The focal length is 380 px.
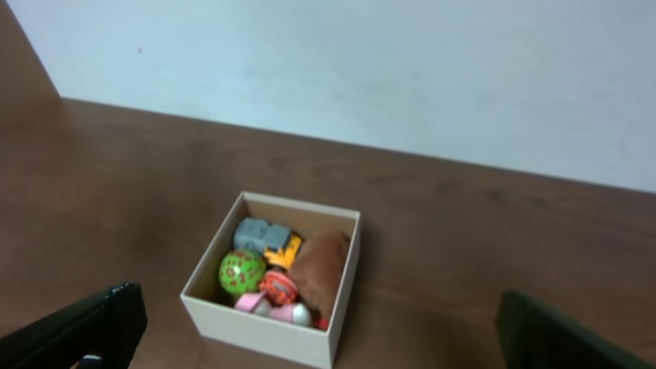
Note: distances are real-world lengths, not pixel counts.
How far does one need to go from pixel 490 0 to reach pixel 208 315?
23.07 inches

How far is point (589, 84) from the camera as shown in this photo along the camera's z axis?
591 millimetres

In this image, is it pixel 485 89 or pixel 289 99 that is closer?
pixel 485 89

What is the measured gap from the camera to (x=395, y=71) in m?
0.67

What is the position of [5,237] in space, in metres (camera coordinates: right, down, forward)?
(-0.585, 0.096, 0.660)

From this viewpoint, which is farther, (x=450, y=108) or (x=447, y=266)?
(x=450, y=108)

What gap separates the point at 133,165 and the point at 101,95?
32.2cm

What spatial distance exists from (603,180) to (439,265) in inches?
14.71

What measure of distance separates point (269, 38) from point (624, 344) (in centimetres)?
71.9

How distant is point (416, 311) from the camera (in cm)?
53.8

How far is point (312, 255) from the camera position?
0.51 meters

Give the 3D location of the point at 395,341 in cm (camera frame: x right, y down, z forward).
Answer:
(9.0, 21.0, 50.8)

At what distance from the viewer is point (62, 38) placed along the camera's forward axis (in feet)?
2.86

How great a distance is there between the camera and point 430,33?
0.61 m

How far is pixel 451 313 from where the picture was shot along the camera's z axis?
0.54 meters

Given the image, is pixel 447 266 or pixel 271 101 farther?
pixel 271 101

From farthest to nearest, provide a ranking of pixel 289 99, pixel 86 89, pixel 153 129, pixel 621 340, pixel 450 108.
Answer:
pixel 86 89 → pixel 153 129 → pixel 289 99 → pixel 450 108 → pixel 621 340

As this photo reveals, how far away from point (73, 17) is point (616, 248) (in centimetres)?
115.1

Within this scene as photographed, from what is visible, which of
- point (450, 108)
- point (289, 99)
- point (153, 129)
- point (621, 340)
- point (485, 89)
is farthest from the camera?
point (153, 129)

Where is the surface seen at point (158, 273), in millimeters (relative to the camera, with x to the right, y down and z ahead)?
(-273, 142, 597)

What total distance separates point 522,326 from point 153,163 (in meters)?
0.83

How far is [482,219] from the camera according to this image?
2.158 feet

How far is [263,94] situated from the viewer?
801mm
